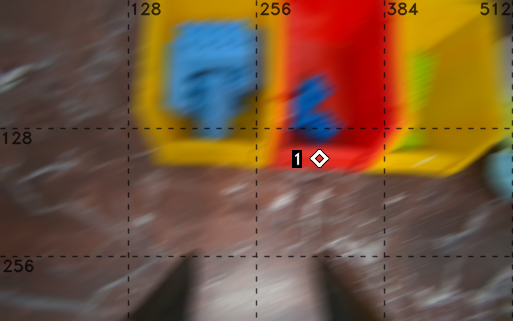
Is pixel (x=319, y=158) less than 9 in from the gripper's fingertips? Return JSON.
{"result": true}
